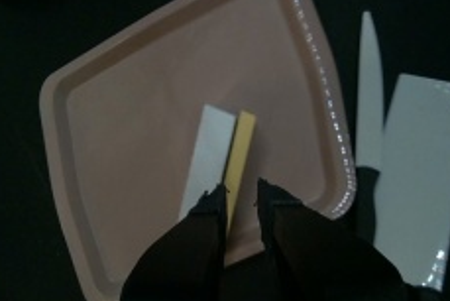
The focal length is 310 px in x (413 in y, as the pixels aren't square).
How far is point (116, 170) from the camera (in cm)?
24.0
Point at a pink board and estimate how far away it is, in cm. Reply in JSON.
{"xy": [132, 97], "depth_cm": 23.9}
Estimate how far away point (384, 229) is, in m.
0.20
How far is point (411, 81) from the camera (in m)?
0.20
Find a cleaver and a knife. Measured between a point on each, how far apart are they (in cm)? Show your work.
Cleaver: at (417, 166), depth ≈ 20.1 cm
Knife: at (364, 107), depth ≈ 20.7 cm
Offset across the image ≈ 4.4 cm
Depth offset = 20.7 - 20.1 = 0.6 cm
Straight-line distance = √(offset across the image² + depth offset²) = √(4.4² + 0.6²) = 4.4 cm
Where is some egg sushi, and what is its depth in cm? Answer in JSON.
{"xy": [225, 150], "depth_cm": 19.0}
